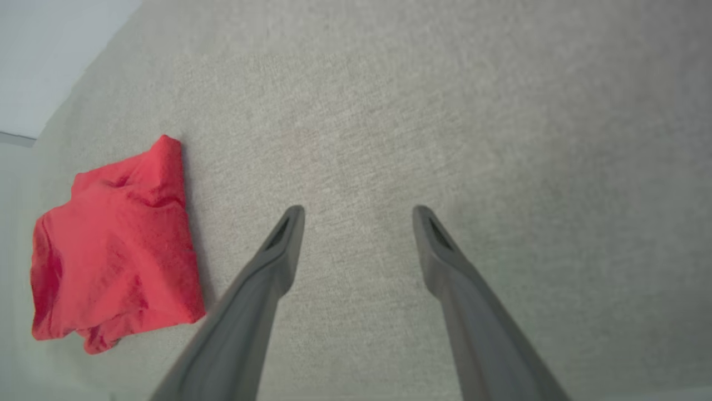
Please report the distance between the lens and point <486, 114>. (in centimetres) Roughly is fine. 14 cm
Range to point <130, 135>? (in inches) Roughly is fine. 11 in
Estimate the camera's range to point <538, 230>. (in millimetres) 126 mm
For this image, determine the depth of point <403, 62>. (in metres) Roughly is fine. 0.15 m
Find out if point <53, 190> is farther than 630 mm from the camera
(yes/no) No
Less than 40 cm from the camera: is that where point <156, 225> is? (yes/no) Yes
